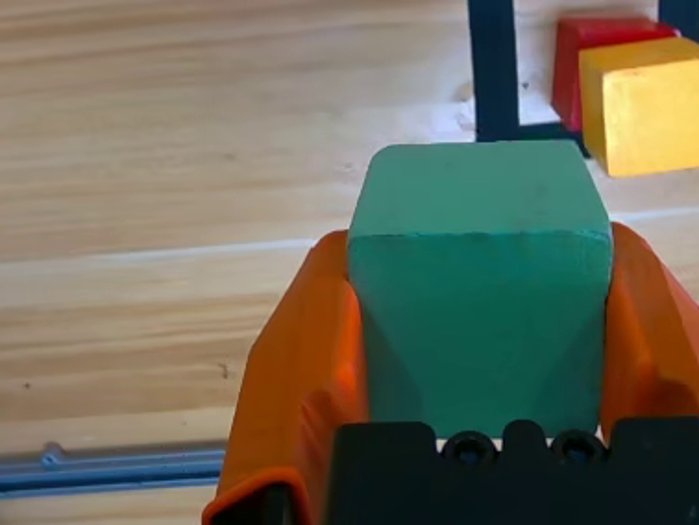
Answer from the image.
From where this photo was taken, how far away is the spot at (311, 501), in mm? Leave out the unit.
91

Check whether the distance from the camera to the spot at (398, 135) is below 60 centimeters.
yep

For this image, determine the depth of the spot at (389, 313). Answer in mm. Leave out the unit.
119

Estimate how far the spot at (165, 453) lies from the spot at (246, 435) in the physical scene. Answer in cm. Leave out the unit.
33.6

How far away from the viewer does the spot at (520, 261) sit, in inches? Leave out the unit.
4.4

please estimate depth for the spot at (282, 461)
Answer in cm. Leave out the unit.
9.1

